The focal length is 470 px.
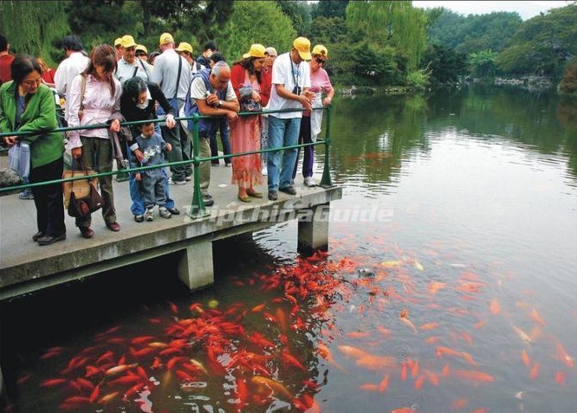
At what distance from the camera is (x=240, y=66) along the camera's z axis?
6467 millimetres

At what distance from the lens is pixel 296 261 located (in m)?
7.40

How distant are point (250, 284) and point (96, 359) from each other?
2311mm

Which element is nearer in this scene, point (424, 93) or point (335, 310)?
point (335, 310)

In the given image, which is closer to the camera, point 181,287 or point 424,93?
point 181,287

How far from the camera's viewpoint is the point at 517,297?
6.54 metres

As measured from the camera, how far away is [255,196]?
21.7 feet

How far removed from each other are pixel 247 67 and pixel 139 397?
4.35 metres

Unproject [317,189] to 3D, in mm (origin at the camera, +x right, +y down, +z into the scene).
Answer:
(441, -263, 7086)

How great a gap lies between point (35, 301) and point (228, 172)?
3.43 m

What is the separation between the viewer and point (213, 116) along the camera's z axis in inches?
230

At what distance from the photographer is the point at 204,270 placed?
6167 millimetres

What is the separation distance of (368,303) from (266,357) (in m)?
1.75

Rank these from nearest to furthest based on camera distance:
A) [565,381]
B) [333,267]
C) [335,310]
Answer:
[565,381] < [335,310] < [333,267]

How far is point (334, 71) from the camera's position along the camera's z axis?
5145cm

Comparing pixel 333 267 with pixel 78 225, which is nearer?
pixel 78 225

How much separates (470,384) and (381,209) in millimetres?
5659

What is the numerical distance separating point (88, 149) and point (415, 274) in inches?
190

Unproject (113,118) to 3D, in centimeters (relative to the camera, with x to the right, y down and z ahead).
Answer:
(-191, -97, 509)

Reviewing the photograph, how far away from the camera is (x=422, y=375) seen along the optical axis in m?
4.87

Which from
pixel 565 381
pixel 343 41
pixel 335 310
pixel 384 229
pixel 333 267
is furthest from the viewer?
pixel 343 41

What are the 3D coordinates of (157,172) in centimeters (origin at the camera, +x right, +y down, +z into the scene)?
(-157, -41, 559)

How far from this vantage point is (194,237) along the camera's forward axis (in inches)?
230
